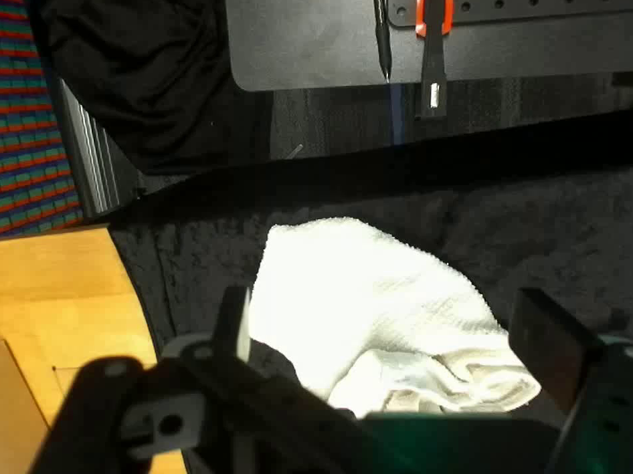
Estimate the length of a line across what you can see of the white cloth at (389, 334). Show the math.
Real span: about 24.1 cm
Edges: (258, 272), (529, 400)
Span in pixels = sqrt((529 - 258)^2 + (400 - 272)^2) = 300 px
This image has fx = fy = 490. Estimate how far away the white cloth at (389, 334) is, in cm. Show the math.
Distance from the camera = focal length * real span / span in pixels = 490 * 24.1 / 300 = 39.4 cm
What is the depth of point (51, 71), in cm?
130.6
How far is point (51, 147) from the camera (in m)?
1.268
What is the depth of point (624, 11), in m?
0.392
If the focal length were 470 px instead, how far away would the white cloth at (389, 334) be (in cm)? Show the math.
Distance from the camera = focal length * real span / span in pixels = 470 * 24.1 / 300 = 37.8 cm
